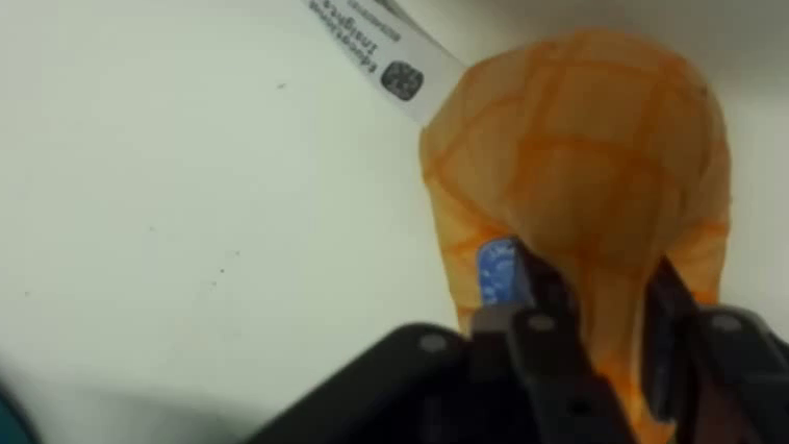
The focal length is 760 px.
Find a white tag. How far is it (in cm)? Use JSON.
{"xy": [406, 65], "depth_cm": 19.0}
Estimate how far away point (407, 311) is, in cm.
26.5
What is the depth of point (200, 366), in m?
0.306
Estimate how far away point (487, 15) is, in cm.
21.0
